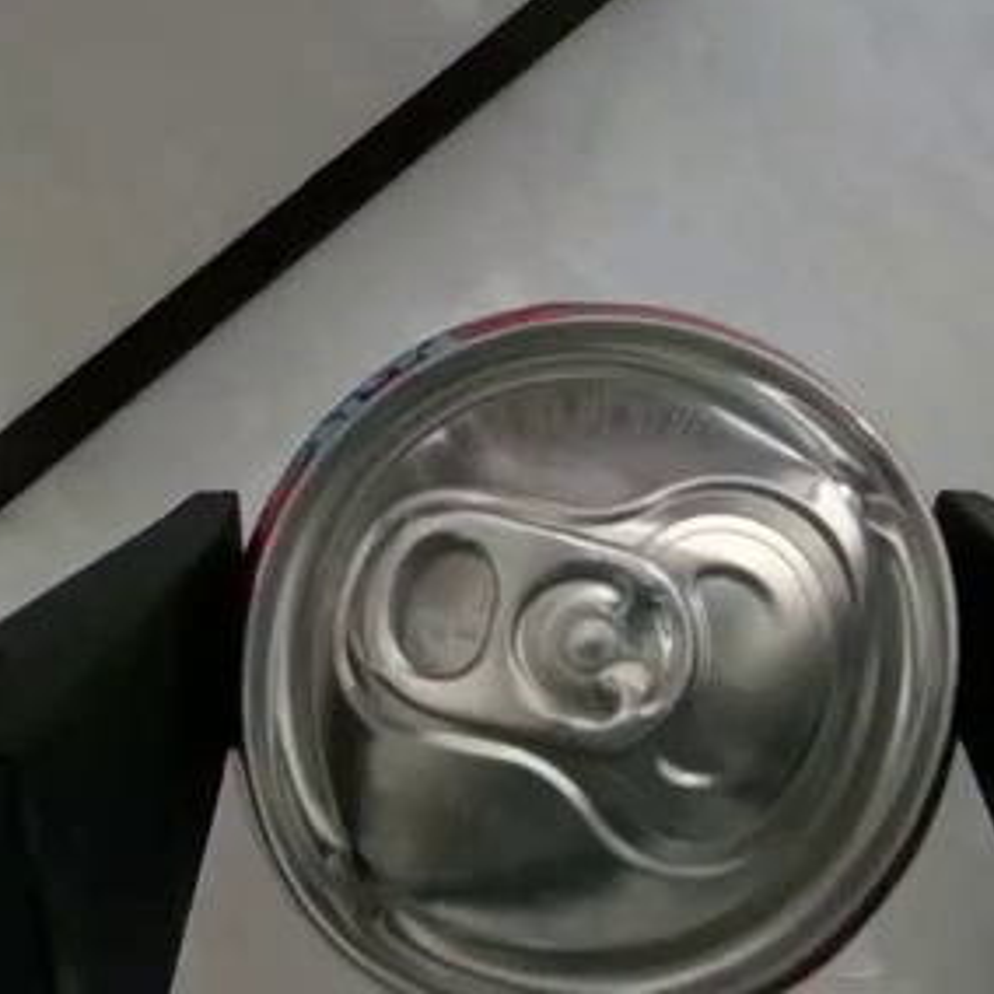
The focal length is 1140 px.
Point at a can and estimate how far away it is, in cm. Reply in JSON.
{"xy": [607, 631], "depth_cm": 8.4}
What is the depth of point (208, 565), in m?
0.09
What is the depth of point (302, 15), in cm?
22.2
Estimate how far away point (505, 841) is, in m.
0.08
